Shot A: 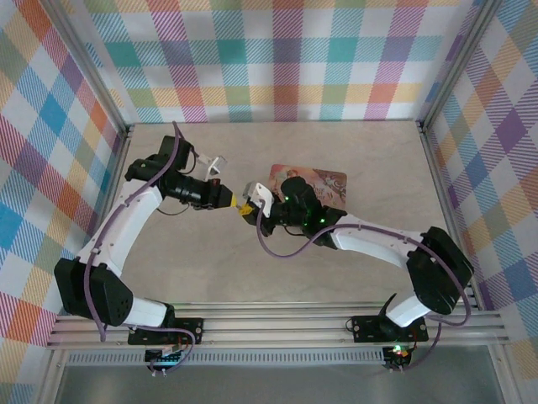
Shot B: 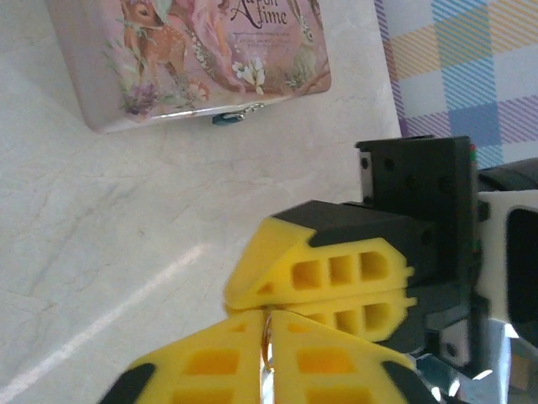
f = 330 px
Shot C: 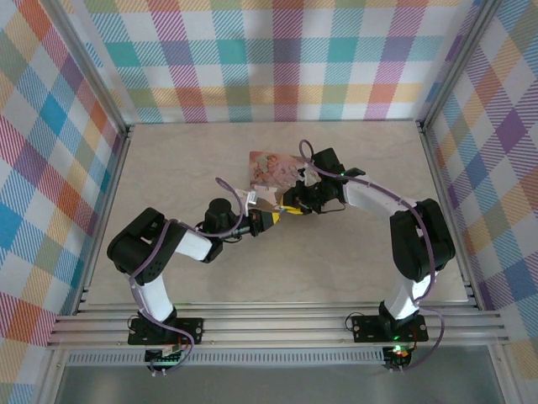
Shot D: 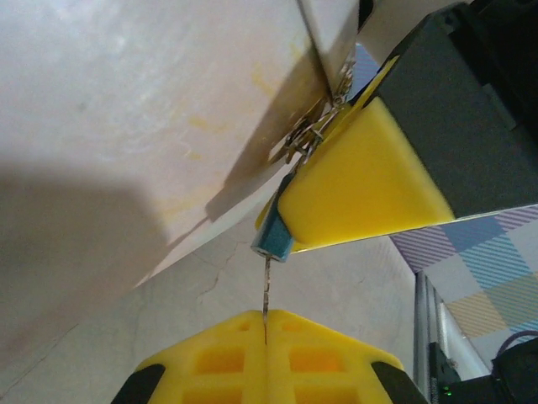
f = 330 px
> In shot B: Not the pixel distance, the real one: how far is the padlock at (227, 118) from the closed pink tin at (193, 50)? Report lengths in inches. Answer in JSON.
{"answer_in": 3.4}
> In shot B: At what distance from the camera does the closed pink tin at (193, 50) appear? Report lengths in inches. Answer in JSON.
{"answer_in": 9.6}
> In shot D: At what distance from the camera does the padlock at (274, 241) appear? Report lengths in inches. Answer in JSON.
{"answer_in": 3.6}
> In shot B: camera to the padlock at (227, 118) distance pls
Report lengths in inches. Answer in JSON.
{"answer_in": 12.7}
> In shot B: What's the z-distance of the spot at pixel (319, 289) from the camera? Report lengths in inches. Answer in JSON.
{"answer_in": 4.4}
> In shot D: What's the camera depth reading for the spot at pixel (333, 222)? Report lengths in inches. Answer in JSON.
{"answer_in": 3.4}
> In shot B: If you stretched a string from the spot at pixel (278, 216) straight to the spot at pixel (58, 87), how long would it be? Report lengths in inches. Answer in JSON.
{"answer_in": 9.0}
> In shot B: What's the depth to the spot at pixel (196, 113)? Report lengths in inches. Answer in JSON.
{"answer_in": 9.7}
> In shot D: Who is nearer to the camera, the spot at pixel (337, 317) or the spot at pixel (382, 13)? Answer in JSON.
{"answer": "spot at pixel (382, 13)"}
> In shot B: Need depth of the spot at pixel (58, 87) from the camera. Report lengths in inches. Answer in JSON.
{"answer_in": 10.0}
